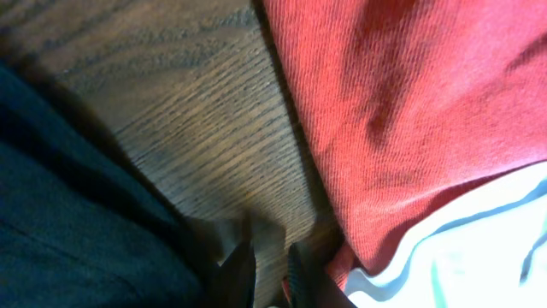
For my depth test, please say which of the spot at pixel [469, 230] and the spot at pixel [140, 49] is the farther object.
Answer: the spot at pixel [469, 230]
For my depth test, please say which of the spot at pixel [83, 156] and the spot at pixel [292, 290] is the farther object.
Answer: the spot at pixel [292, 290]
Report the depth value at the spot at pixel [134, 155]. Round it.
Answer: approximately 3 inches
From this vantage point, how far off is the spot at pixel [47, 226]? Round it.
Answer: approximately 3 inches
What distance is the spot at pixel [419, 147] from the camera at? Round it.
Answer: approximately 3 inches
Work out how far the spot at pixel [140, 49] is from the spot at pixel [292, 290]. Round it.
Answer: approximately 3 inches
